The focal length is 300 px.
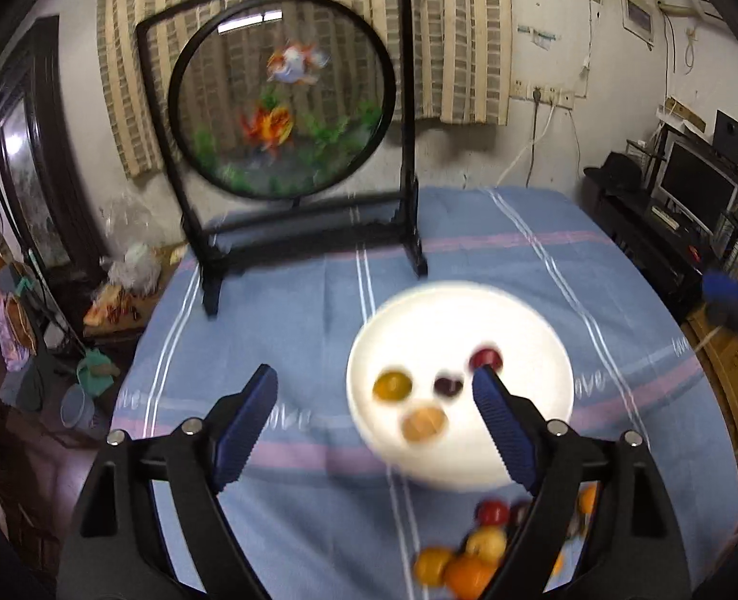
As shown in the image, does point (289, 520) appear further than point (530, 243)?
No

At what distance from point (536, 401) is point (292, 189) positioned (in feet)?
1.377

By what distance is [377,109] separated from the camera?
32.7 centimetres

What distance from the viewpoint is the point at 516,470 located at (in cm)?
7.0

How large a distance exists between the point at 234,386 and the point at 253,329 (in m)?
0.090

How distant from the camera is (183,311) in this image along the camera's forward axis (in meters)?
0.413

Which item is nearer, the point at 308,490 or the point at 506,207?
the point at 308,490

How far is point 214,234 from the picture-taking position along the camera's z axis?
0.405 m

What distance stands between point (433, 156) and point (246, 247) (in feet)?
2.799

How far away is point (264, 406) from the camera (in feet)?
0.330

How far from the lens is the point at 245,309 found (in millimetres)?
418

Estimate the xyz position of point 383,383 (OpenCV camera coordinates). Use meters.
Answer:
(0.014, 0.084, 0.287)

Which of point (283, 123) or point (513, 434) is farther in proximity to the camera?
point (283, 123)

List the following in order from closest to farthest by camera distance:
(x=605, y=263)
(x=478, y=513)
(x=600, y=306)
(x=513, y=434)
(x=513, y=434)
(x=478, y=513)
(x=600, y=306)
(x=605, y=263)

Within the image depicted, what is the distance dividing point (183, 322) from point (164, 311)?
0.196ft

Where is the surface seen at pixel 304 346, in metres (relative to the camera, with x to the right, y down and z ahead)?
(-0.082, 0.060, 0.365)

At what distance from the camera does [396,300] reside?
0.367 meters

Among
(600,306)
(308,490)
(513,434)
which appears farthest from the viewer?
(600,306)

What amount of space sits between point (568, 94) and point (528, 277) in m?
1.051

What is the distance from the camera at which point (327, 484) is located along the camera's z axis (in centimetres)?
24.7

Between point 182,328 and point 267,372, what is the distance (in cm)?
37.8

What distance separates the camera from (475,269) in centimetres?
44.0

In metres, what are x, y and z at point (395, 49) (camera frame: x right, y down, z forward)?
(0.075, -0.746, 0.639)
